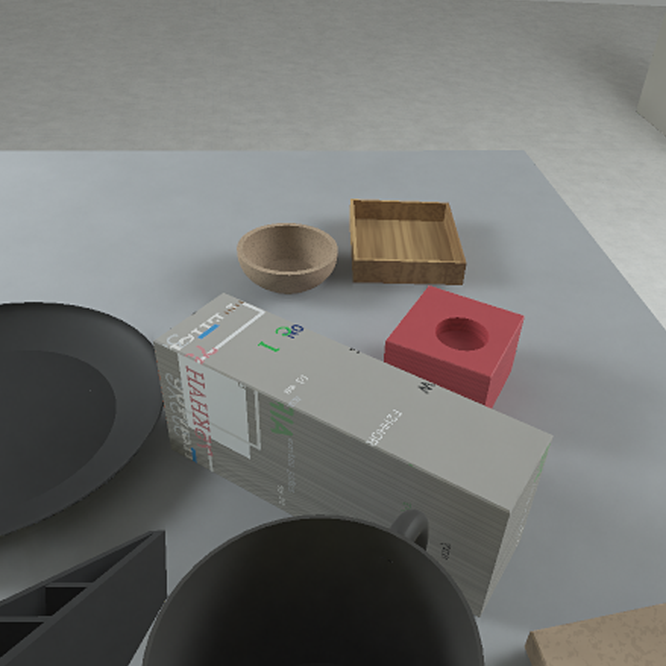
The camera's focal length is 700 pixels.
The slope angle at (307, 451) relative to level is 90°.
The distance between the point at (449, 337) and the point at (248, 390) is 14.3 centimeters.
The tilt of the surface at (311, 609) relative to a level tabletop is 85°.
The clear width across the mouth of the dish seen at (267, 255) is 6.2 centimeters.
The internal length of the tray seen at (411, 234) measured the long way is 8.8 centimeters.
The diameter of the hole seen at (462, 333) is 3.1 centimeters.
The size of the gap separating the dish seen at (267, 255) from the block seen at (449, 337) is 8.0 centimeters.
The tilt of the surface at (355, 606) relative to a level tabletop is 86°.
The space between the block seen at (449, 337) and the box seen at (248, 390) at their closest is 4.8 centimeters.
